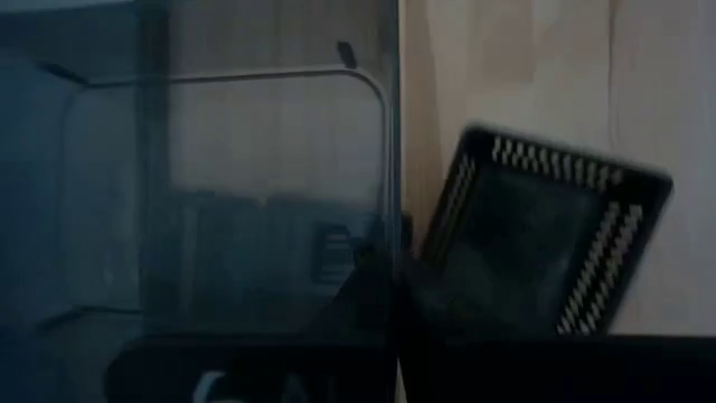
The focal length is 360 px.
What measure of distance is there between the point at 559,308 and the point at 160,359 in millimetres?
271

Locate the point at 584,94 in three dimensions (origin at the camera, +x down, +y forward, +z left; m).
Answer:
(-0.074, 0.240, -0.149)

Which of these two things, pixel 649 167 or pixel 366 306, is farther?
pixel 649 167

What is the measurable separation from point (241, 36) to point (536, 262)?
0.808 feet

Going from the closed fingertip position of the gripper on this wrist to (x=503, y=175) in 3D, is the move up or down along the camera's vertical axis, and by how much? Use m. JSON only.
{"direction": "up", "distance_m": 0.040}

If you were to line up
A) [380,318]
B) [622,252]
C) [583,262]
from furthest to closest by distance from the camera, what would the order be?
[583,262]
[622,252]
[380,318]

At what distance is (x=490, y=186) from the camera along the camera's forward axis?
0.26 m

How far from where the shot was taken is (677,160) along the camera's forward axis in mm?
224

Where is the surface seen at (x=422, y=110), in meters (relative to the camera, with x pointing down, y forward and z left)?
(-0.072, 0.276, -0.047)

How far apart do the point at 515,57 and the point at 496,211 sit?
0.357 ft

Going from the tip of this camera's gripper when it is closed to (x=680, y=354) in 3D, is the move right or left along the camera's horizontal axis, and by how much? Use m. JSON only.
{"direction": "right", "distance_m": 0.021}

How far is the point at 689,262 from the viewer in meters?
0.22

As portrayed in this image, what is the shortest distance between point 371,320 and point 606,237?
22.3 cm

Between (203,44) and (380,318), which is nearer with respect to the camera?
(380,318)

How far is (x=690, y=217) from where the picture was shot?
223 millimetres

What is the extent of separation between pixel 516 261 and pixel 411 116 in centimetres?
13.2

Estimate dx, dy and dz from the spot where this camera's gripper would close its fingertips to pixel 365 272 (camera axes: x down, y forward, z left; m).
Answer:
(-0.003, -0.023, 0.009)

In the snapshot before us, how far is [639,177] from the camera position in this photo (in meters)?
0.20

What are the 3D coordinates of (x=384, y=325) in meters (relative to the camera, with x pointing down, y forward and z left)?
(0.021, 0.064, -0.004)

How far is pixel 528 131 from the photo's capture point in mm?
252

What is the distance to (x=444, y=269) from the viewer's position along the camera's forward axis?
274 millimetres

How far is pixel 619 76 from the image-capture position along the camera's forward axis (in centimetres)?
23.3

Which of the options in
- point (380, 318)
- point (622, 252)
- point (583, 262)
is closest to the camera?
point (380, 318)

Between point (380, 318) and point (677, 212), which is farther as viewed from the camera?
point (677, 212)

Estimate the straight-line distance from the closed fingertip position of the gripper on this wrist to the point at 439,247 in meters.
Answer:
0.16

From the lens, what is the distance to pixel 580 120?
241mm

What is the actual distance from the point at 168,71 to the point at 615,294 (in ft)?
0.97
